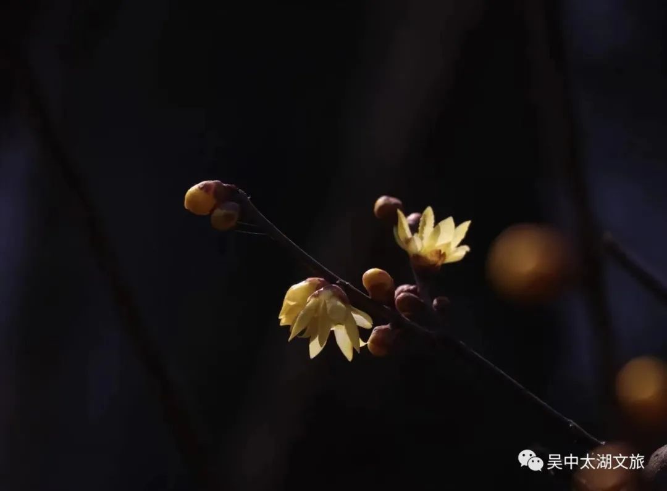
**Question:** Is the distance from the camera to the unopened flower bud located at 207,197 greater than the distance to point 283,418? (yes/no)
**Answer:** No

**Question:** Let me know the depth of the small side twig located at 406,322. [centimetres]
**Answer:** 23.8 centimetres

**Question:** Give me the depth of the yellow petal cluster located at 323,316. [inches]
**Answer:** 10.0 inches

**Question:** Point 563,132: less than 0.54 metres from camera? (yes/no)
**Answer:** Yes

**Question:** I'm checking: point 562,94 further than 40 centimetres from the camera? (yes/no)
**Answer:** No

